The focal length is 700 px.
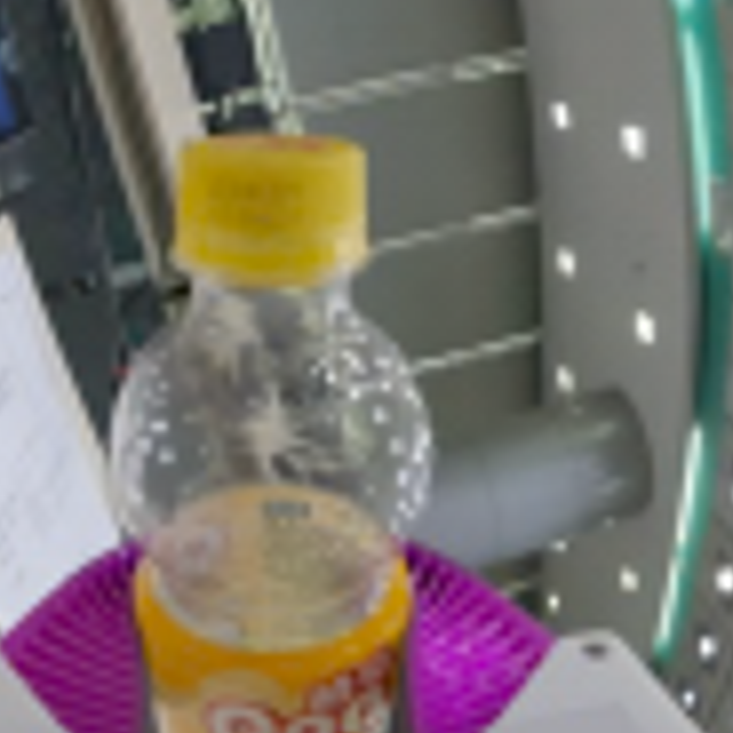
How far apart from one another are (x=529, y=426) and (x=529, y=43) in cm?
289.9

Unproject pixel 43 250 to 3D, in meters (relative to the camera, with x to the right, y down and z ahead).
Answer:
(-0.925, -0.320, 1.837)

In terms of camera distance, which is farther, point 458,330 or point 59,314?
point 458,330

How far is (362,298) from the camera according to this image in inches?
242.65

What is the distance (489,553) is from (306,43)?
3.950 metres

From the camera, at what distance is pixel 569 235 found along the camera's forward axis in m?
5.372

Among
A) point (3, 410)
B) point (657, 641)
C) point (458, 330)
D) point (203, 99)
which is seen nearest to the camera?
point (3, 410)

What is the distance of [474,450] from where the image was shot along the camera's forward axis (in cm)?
489.9

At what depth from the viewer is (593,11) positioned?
12.342 feet

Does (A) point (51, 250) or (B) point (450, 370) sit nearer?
(A) point (51, 250)

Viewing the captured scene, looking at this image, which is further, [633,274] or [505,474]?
[505,474]

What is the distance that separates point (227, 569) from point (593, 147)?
4.906 meters

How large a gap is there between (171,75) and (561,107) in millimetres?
3768

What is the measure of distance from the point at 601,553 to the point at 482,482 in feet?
7.613

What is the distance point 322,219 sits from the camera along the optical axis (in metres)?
0.090

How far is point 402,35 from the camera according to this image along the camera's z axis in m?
4.844

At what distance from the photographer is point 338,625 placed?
105 mm

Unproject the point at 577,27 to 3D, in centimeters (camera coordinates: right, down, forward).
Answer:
(146.1, -215.6, 405.2)

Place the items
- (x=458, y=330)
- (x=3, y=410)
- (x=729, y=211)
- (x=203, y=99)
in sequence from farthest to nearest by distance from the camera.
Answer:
(x=458, y=330) → (x=203, y=99) → (x=729, y=211) → (x=3, y=410)

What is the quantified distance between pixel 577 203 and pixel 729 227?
1.987 m

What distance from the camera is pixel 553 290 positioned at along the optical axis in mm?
6128

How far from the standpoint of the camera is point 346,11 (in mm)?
4647

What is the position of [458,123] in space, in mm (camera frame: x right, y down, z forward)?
(779, -1932, 5364)
